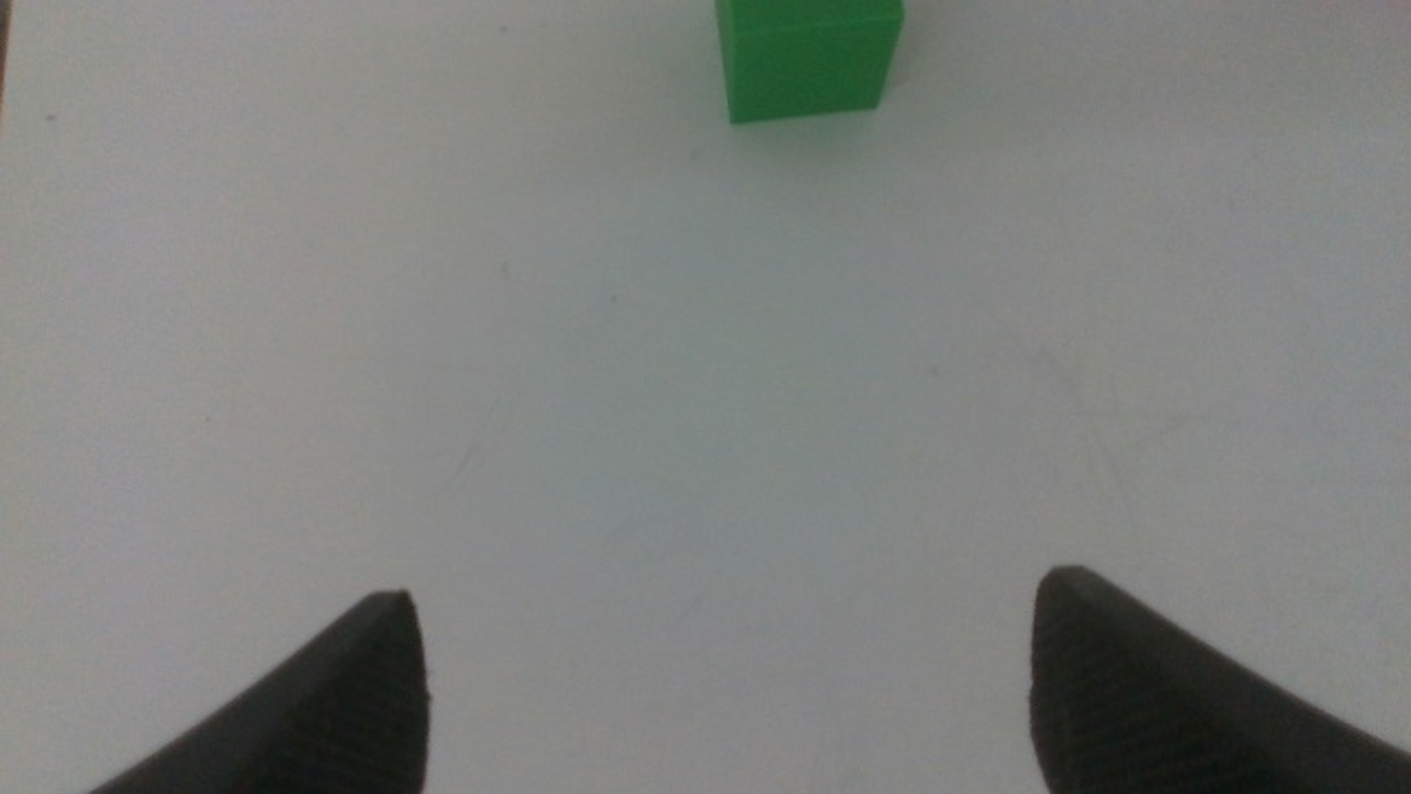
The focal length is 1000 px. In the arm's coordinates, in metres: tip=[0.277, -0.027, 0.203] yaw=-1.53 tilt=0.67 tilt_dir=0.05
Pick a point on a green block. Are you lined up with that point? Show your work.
Green block: pixel (805, 47)
Going straight down, the gripper lands at: (743, 676)
Error right in the picture: about 0.028 m
Error up in the picture: about 0.182 m
Picture right, in the arm's axes = (cos(yaw), sin(yaw)) = (cos(-1.53), sin(-1.53)) = (0.041, -0.999)
Picture up, in the arm's axes = (-sin(yaw), cos(yaw)) = (0.999, 0.041)
Move = error right * picture right + error up * picture up = 0.028 * (0.041, -0.999) + 0.182 * (0.999, 0.041) = (0.183, -0.021) m
Target = tip + move = (0.277, -0.027) + (0.183, -0.021) = (0.460, -0.048) m
Distance to move = sqrt(0.183^2 + (-0.021)^2) = 0.184 m
Lined up (within 0.02 m)? 0.184 >= 0.02, so no
